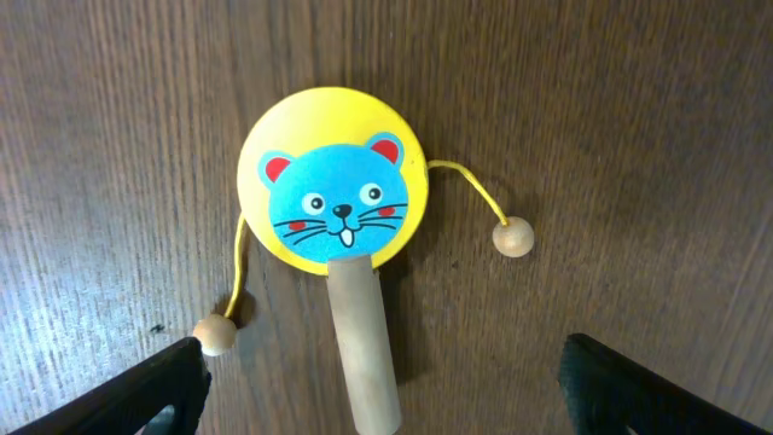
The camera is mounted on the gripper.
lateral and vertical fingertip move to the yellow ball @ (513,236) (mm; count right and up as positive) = [+37, +18]
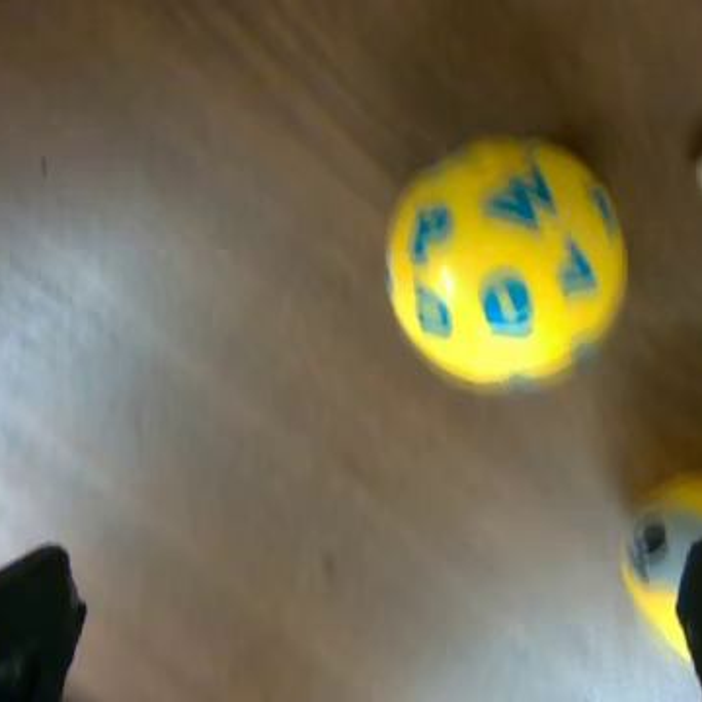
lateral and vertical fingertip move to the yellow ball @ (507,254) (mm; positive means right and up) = [+29, +27]
